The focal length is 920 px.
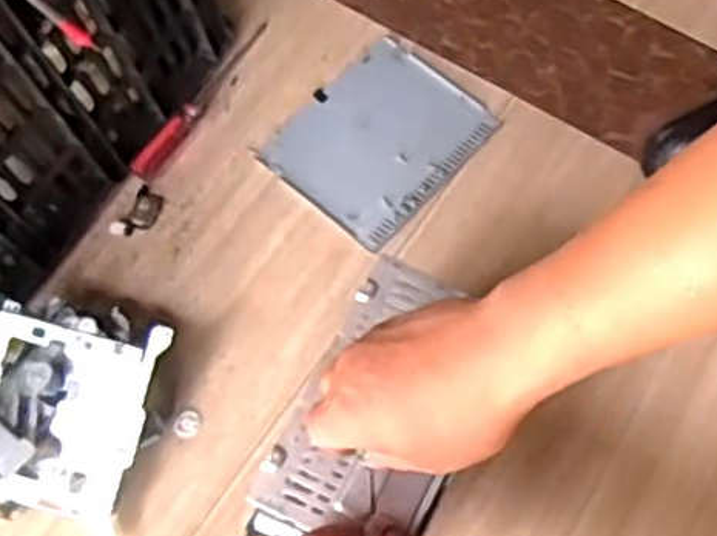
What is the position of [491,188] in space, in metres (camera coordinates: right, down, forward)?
(0.122, -0.073, 0.831)

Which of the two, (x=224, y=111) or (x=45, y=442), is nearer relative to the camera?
(x=45, y=442)

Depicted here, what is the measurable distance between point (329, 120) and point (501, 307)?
53.6 cm

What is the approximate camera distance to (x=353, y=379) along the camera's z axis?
0.414m

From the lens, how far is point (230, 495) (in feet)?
2.494

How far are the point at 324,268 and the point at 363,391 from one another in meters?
0.424

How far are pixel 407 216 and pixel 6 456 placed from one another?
1.257 feet

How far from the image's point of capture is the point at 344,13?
94.3cm

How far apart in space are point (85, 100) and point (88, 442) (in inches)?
11.25

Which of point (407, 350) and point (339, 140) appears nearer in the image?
point (407, 350)

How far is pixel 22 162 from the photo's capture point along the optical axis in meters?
0.787

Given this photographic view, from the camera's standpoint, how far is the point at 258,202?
866mm

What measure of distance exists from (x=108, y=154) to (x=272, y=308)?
20.4cm

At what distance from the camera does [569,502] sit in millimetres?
714

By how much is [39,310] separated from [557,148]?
18.82 inches

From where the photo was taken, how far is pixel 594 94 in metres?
0.871

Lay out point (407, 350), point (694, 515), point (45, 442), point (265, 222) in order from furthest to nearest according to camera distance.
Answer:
1. point (265, 222)
2. point (45, 442)
3. point (694, 515)
4. point (407, 350)

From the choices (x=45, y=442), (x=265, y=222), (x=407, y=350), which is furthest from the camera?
(x=265, y=222)

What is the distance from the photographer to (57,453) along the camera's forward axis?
30.23 inches

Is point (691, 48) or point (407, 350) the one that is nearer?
point (407, 350)

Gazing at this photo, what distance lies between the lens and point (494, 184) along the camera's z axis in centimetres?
83.3

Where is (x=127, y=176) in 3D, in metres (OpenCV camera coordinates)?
(-0.209, -0.084, 0.888)

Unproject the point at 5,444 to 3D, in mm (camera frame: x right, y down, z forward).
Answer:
(-275, 141, 768)
